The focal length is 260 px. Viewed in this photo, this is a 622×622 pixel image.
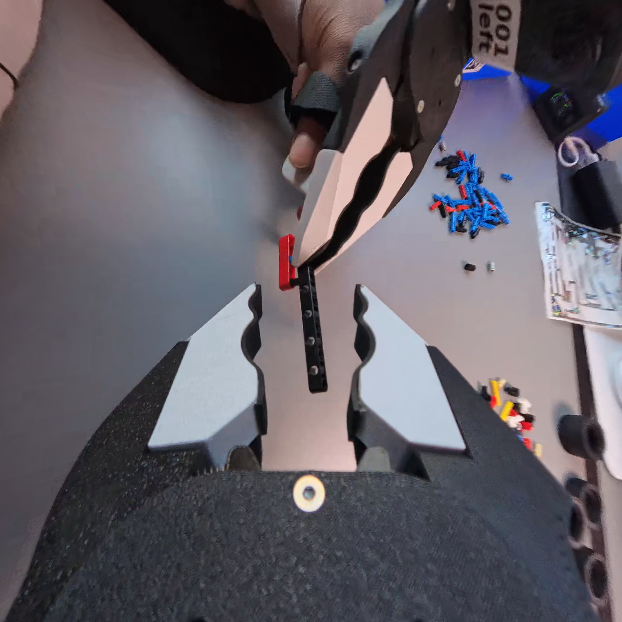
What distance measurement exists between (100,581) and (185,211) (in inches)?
7.41

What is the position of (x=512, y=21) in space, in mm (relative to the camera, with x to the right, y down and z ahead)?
(96, -138, 124)

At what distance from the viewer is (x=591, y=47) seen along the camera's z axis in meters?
0.108

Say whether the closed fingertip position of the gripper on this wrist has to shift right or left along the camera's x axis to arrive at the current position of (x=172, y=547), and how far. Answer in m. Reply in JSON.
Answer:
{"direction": "left", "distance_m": 0.023}

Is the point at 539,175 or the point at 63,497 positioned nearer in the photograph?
the point at 63,497

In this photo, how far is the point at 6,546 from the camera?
121mm

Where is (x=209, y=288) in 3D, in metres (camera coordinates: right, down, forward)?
(-0.069, -0.016, 0.178)

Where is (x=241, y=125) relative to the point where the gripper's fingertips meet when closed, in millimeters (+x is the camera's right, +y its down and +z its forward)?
(-56, -136, 58)

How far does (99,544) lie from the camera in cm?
4.6

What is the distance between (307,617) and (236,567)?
0.040 ft

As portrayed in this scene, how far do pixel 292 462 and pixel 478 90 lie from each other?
504 millimetres

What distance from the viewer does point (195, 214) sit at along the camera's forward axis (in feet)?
0.603

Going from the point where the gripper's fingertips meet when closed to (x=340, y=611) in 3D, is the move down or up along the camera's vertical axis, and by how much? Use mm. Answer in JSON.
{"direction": "down", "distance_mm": 57}

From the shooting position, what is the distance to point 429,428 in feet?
0.213

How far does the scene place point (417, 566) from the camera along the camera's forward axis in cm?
4.1

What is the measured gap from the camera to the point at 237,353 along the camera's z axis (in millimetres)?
87

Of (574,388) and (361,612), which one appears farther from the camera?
(574,388)

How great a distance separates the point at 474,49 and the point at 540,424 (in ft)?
1.103

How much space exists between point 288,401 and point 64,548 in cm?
14.2

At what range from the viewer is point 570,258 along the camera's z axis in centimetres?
36.2

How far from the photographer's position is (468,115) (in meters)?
0.337

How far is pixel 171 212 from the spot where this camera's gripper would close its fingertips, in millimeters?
112

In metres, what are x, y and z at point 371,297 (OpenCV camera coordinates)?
(0.028, -0.006, 0.120)

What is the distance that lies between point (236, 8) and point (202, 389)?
29.1cm

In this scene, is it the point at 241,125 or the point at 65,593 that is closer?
the point at 65,593

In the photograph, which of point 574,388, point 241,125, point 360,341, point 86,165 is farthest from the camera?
point 574,388

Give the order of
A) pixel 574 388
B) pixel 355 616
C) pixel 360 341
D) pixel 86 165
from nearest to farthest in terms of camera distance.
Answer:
1. pixel 355 616
2. pixel 360 341
3. pixel 86 165
4. pixel 574 388
